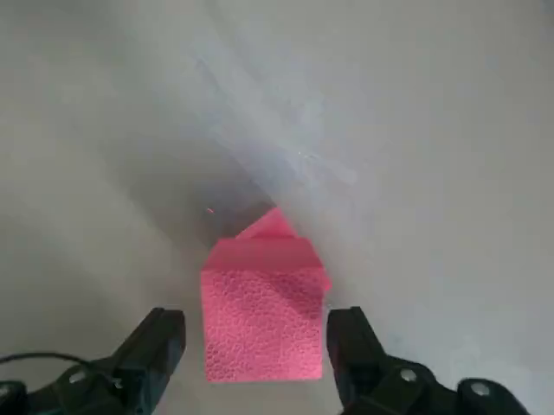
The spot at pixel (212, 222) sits 28 centimetres from the camera.
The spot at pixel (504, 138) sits 28 centimetres from the camera.
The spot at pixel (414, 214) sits 28 centimetres from the camera.
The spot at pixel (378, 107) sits 27 centimetres from the camera.
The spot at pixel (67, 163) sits 26 centimetres from the camera.
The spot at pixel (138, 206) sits 27 centimetres from the camera.
